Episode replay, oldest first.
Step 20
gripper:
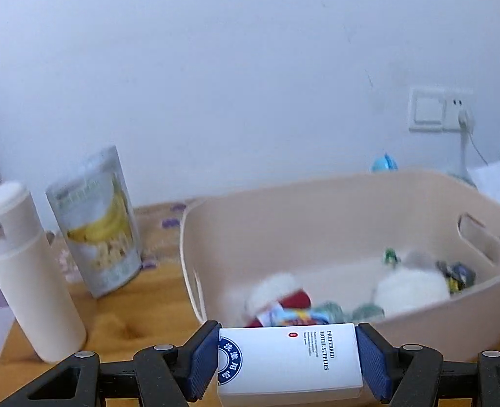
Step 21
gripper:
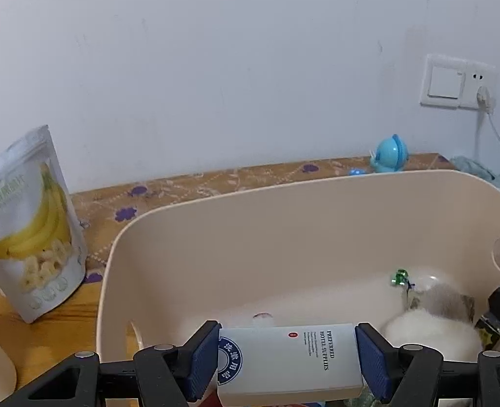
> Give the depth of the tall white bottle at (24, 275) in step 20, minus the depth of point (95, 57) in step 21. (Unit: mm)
-143 mm
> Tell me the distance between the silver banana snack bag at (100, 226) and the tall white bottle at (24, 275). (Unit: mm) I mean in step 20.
139 mm
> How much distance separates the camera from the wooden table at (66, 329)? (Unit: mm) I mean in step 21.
293 mm
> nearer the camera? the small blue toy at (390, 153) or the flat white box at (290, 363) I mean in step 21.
the flat white box
